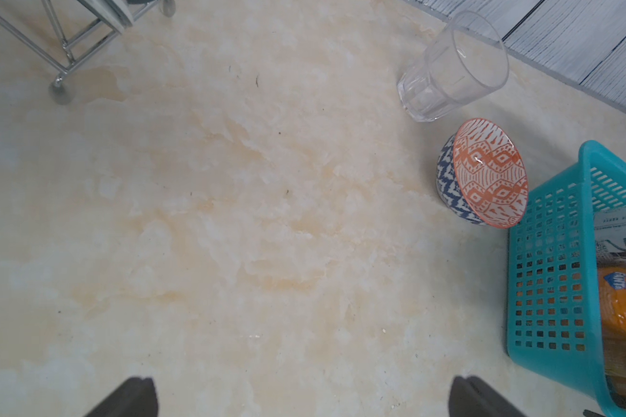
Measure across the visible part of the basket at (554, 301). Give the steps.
Physical size ≈ 25.2 cm
Opposite edges: (558, 382), (601, 144)
Size in the image = sqrt((601 - 558)^2 + (382 - 144)^2) = 242 px
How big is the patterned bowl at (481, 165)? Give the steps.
Physical size ≈ 11.1 cm
Opposite edges: (475, 223), (492, 122)
Size in the image = sqrt((492 - 475)^2 + (223 - 122)^2) = 102 px
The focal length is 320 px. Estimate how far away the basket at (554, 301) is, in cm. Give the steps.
Distance from the camera = focal length * physical size / size in the image = 320 * 25.2 / 242 = 33.3 cm
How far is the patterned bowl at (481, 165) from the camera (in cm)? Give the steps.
Distance from the camera = focal length * physical size / size in the image = 320 * 11.1 / 102 = 34.8 cm
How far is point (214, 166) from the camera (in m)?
0.276
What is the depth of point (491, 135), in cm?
35.6
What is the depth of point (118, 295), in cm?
22.9
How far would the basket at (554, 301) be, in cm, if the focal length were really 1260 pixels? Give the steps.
Distance from the camera = focal length * physical size / size in the image = 1260 * 25.2 / 242 = 131.2 cm
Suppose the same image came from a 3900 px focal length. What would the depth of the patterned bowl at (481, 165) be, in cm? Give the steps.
Distance from the camera = focal length * physical size / size in the image = 3900 * 11.1 / 102 = 424.4 cm
